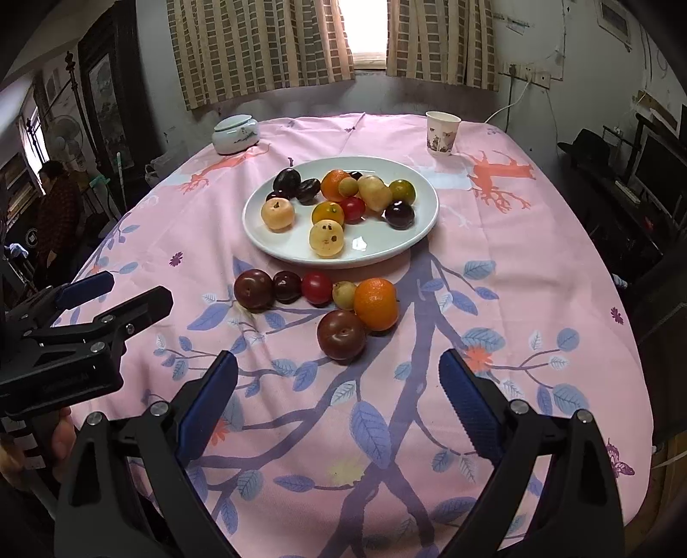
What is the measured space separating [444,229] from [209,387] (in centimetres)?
30.9

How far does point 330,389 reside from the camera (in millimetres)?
200

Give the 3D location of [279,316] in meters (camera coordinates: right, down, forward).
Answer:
(-0.059, 0.035, 0.253)

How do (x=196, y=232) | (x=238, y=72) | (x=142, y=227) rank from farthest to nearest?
(x=238, y=72) > (x=142, y=227) > (x=196, y=232)

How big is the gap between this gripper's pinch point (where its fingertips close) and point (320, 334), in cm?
7.6

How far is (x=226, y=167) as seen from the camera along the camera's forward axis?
53.4 cm

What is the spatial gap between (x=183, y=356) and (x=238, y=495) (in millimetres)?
149

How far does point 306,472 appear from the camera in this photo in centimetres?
15.0

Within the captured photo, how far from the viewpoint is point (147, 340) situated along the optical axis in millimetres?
241

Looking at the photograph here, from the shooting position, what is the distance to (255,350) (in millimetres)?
222

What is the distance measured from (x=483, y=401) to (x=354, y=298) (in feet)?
0.512

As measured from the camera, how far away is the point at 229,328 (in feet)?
0.810

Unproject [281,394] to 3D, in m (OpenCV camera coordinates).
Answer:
(-0.048, 0.092, 0.196)

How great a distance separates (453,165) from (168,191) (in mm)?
616

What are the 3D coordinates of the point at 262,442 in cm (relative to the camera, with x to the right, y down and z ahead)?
(-5.9, 12.5, 16.9)

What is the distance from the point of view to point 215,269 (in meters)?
0.306

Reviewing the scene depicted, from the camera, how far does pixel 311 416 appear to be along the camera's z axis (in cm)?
18.5

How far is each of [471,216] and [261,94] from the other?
1265mm

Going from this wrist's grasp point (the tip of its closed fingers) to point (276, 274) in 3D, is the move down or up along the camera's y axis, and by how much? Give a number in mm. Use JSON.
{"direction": "up", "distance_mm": 43}

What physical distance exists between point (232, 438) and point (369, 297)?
6.34 inches

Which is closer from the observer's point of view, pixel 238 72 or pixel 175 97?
pixel 238 72

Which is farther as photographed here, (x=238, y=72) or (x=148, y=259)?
(x=238, y=72)

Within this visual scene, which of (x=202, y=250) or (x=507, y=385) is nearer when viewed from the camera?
(x=507, y=385)

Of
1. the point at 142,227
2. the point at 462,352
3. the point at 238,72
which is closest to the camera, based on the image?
the point at 462,352

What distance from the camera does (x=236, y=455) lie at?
0.157 m

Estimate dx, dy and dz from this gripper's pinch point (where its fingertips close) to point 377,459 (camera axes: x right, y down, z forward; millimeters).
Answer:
(26, 93, 28)

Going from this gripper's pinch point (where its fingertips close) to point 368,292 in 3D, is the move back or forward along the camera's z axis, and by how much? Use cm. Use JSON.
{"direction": "forward", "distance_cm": 8.5}
